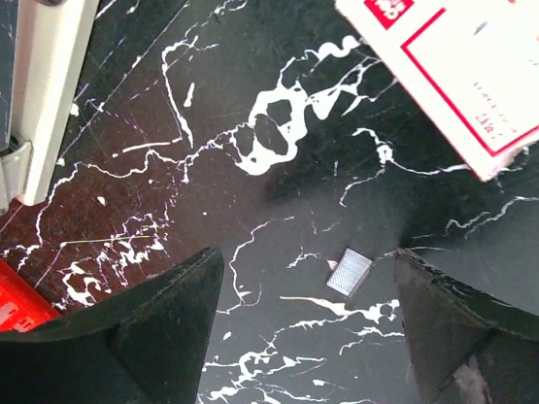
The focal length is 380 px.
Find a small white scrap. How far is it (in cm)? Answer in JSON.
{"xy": [353, 269], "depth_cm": 16.5}
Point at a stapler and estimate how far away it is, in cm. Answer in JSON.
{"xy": [49, 10], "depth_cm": 13.6}
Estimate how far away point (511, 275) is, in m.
0.141
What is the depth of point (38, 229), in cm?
23.2
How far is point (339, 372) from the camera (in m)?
0.206
